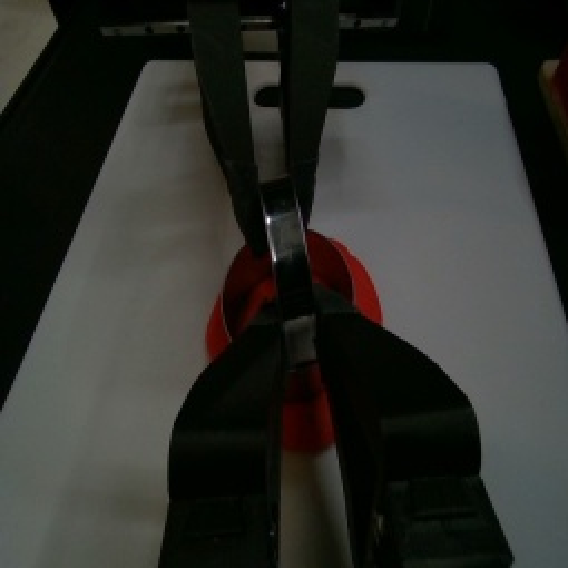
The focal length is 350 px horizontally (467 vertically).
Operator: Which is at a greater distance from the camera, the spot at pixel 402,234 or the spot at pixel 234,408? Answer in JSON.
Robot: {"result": "spot at pixel 402,234"}
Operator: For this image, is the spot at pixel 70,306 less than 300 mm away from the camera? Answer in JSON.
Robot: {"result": true}
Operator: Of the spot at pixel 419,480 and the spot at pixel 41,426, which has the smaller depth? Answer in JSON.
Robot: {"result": "spot at pixel 419,480"}
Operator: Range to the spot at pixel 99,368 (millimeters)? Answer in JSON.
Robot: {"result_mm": 184}
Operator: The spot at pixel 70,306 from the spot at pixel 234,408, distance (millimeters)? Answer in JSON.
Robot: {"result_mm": 165}
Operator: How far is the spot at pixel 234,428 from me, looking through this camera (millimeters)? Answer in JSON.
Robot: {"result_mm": 73}
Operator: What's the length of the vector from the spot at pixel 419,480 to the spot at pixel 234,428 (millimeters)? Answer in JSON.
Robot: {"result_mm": 39}
